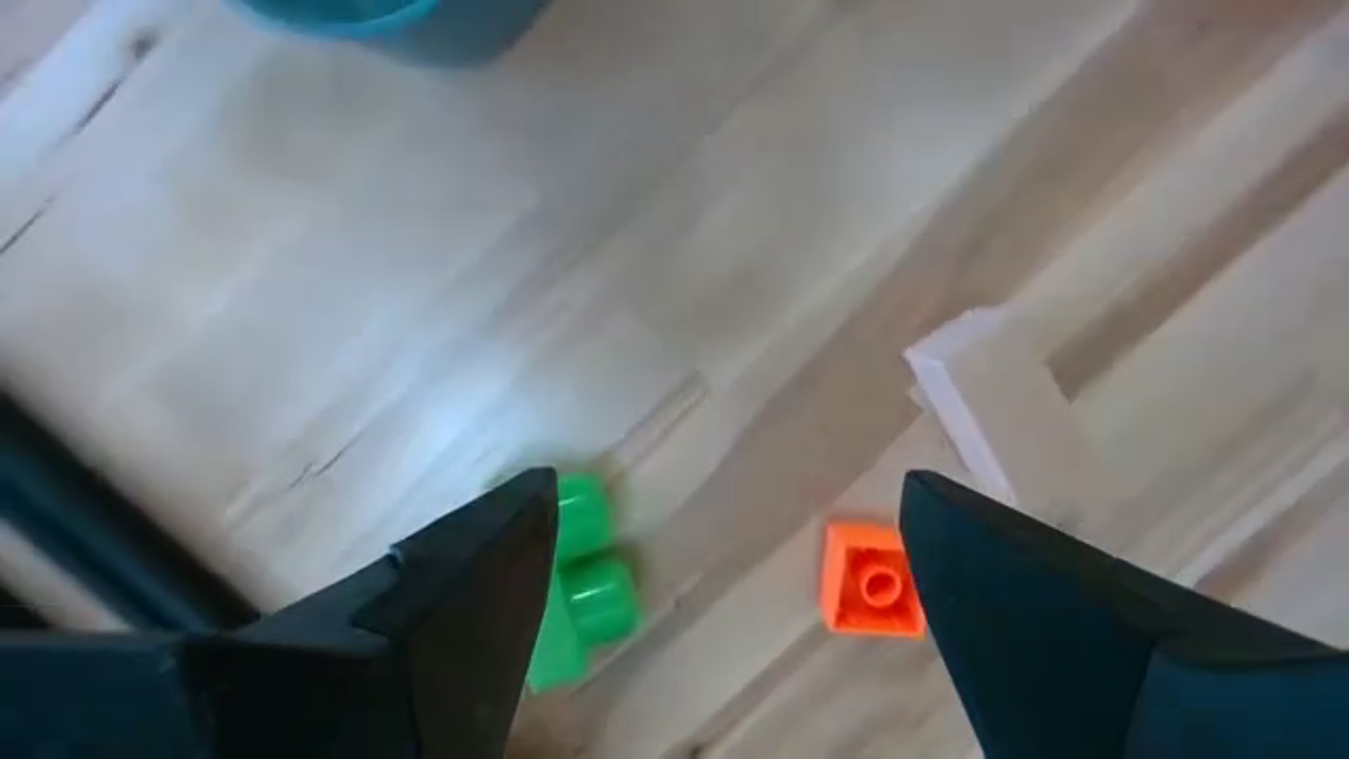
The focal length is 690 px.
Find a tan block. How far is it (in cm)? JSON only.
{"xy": [981, 401], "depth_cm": 22.6}
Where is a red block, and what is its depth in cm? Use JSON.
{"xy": [869, 580], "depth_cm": 23.2}
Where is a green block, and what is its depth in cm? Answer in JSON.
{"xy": [570, 580], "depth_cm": 22.1}
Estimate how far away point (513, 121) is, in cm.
21.9
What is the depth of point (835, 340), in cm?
23.5
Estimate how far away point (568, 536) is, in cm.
22.1
